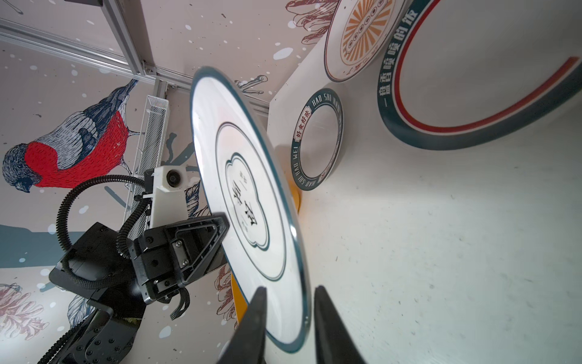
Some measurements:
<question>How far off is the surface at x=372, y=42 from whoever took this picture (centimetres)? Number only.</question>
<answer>29.2</answer>
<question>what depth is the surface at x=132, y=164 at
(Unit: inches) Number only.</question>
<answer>24.6</answer>
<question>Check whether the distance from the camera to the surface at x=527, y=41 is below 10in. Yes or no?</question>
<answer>yes</answer>
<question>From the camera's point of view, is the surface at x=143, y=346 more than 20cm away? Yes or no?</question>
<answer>yes</answer>
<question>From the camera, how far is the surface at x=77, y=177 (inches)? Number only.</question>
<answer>22.4</answer>
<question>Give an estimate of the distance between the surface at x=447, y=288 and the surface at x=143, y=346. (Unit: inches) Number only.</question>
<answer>31.6</answer>
